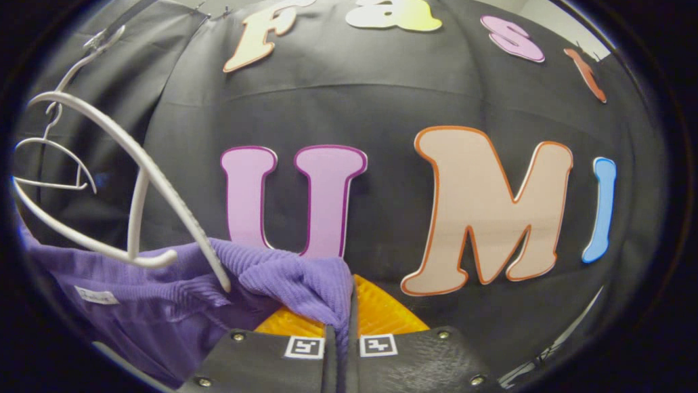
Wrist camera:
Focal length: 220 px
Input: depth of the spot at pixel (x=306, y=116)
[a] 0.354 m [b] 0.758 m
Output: [a] 0.354 m
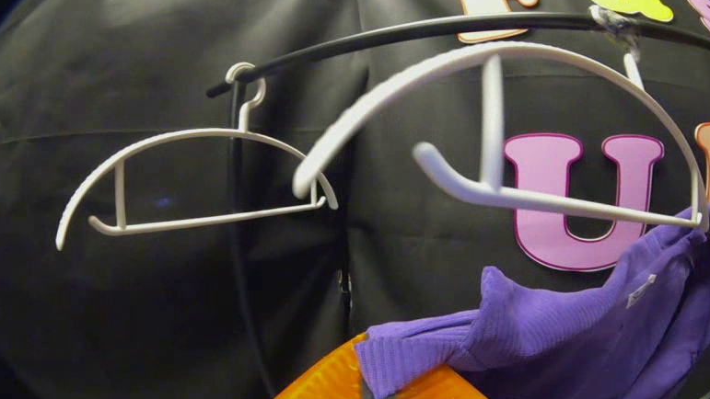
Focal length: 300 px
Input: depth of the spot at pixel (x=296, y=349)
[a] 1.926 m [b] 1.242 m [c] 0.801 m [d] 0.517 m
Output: [d] 0.517 m
